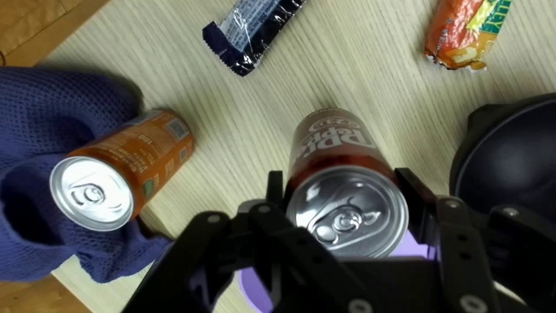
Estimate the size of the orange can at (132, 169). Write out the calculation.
Physical size ≈ 10.9 cm
Edges: (60, 208), (193, 137)
Size in the image = √((193 - 60)² + (208 - 137)²) = 151 px
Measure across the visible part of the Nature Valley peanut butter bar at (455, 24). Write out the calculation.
Physical size ≈ 4.0 cm
Edges: (435, 16), (494, 40)
Size in the image = √((494 - 435)² + (40 - 16)²) = 64 px
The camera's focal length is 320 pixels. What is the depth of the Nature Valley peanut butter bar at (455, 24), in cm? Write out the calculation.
Distance = focal length × physical size / size in the image = 320 × 4.0 / 64 = 20.0 cm
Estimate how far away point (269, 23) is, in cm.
22.7
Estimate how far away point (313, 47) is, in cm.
24.5
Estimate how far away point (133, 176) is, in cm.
19.6
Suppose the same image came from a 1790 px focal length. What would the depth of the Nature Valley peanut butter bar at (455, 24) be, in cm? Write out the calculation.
Distance = focal length × physical size / size in the image = 1790 × 4.0 / 64 = 111.9 cm
